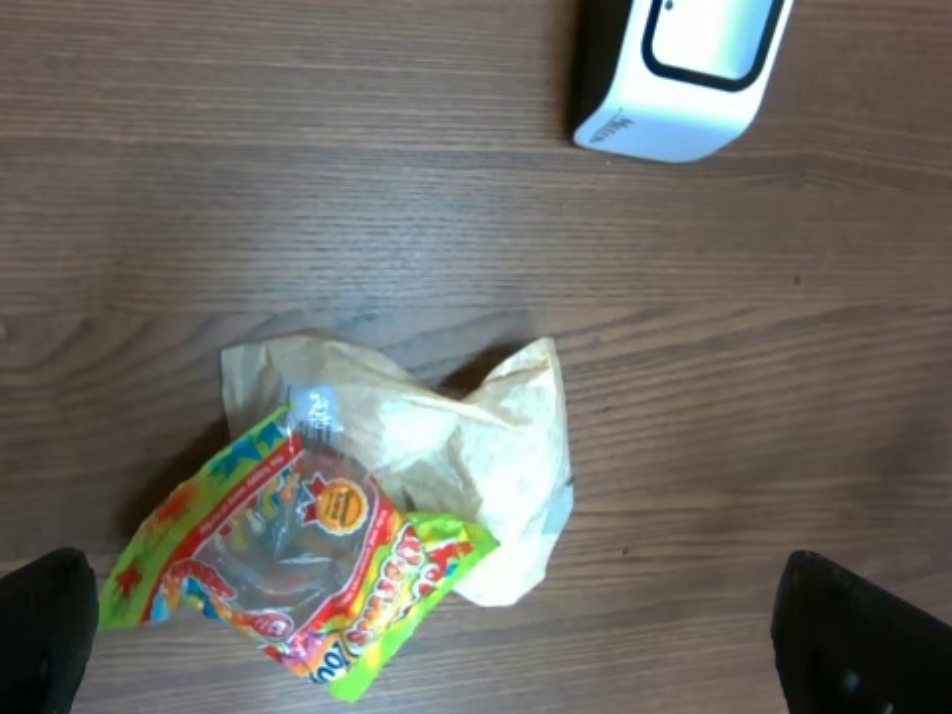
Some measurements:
Input: gripper has to go left to reach the white rounded plastic barcode scanner?
Options: Yes | No
Output: No
Input: Would the gripper still be short of the white rounded plastic barcode scanner after advancing 20 cm in the direction it points?
Options: Yes | No
Output: Yes
